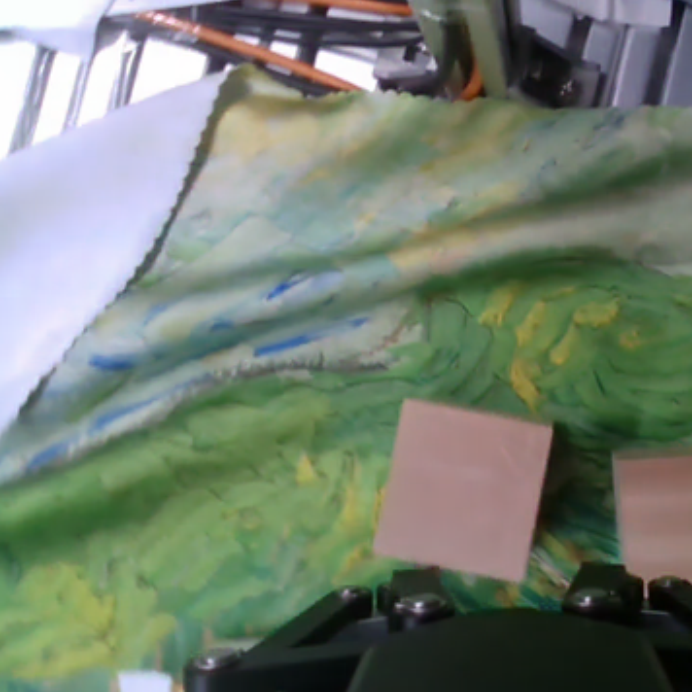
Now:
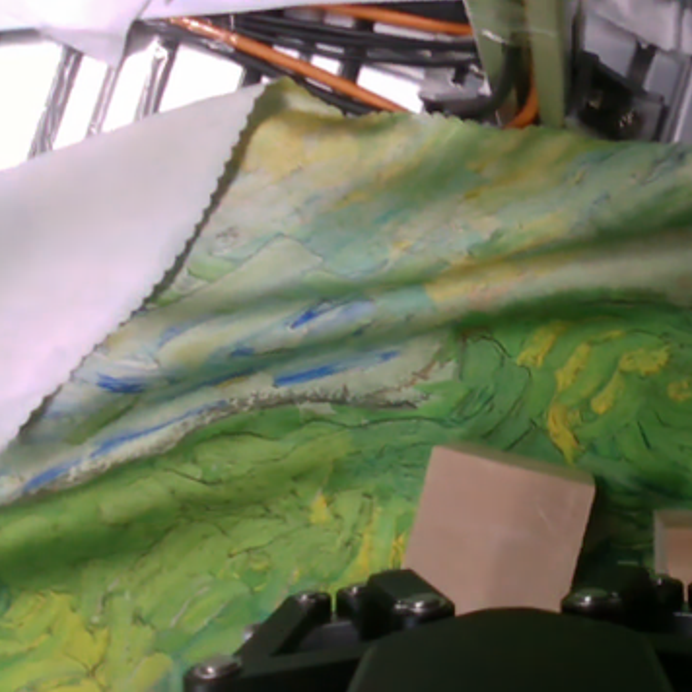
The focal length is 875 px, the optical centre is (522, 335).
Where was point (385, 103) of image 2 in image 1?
[342, 84]
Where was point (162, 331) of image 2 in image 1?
[146, 310]
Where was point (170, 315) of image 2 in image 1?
[152, 295]
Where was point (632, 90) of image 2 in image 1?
[571, 60]
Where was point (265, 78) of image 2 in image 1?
[228, 65]
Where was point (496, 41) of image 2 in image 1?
[434, 20]
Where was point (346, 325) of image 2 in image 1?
[318, 295]
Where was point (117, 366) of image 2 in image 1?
[107, 345]
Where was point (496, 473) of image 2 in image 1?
[462, 420]
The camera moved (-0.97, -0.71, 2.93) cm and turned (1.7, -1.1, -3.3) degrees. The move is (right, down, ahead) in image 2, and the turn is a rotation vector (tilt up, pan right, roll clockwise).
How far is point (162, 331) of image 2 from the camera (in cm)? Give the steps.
Match in image 1: (146, 310)
Lens distortion: small
Corrected for the turn = (146, 310) rotated by (-1.7, 1.1, 3.3) degrees = (167, 315)
Shift in y = 315 − 331 = -16 px
Pixels from centre = 315 − 335 = -20 px
Depth = (focal length × move down − pixels from centre × move ahead) ÷ shift = (875 × (-0.71) − (-20) × 2.93) ÷ (-16) = (-621.25 − (-58.6)) ÷ (-16) = -562.65 ÷ (-16) = 35.2 cm
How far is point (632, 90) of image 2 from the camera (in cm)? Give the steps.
Match in image 1: (571, 60)
Lens distortion: small
Corrected for the turn = (571, 60) rotated by (-1.7, 1.1, 3.3) degrees = (602, 92)
Shift in x = 602 − 632 = -30 px
Pixels from centre = 602 − 522 = 80 px
Depth = (focal length × move right − pixels from centre × move ahead) ÷ shift = (875 × (-0.97) − 80 × 2.93) ÷ (-30) = (-848.75 − 234.4) ÷ (-30) = -1083.15 ÷ (-30) = 36.1 cm
